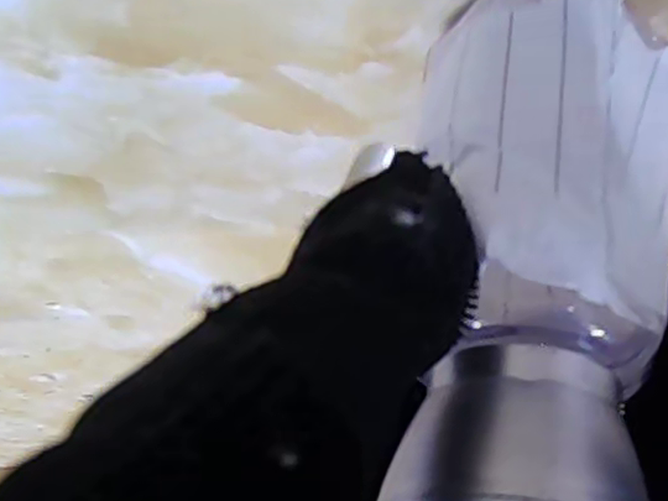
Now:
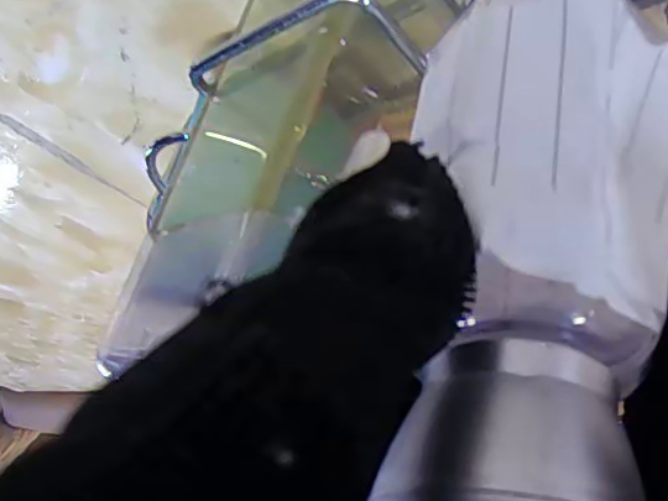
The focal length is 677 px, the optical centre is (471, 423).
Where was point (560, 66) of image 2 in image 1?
moved
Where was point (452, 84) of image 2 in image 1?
moved
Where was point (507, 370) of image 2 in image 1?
moved
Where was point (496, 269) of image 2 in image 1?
moved
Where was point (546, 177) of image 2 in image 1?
moved
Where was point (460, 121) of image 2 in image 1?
moved
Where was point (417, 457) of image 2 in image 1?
moved
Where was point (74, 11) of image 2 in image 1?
out of view
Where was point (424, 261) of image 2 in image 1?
on the gripper
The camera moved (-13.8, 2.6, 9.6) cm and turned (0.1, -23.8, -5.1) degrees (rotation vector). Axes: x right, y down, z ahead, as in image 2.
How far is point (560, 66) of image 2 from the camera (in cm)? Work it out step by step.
Same point in image 1: it moved, so can't triangulate
Depth ≈ 11.4 cm
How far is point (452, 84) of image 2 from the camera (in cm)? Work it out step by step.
Same point in image 1: it moved, so can't triangulate
Depth ≈ 12.0 cm
